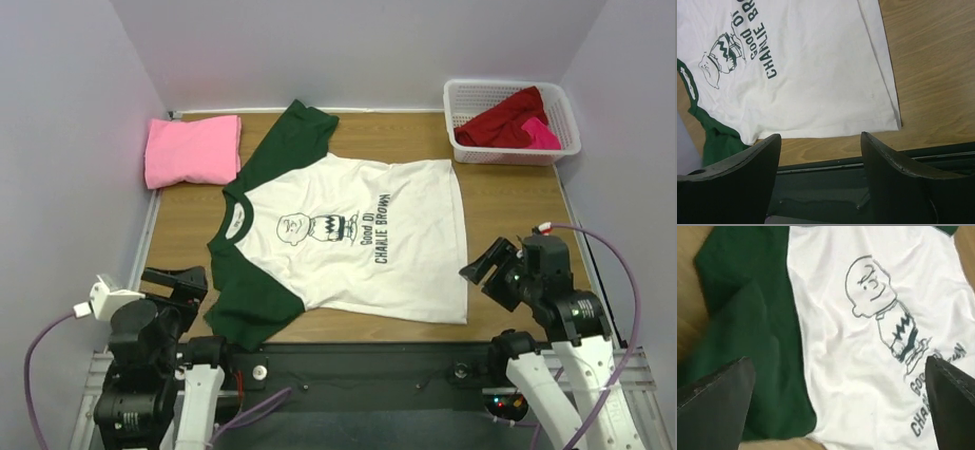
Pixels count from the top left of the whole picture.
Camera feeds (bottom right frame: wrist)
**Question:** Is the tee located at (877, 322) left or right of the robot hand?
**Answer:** right

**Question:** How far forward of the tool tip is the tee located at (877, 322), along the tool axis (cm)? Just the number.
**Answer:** 24.8

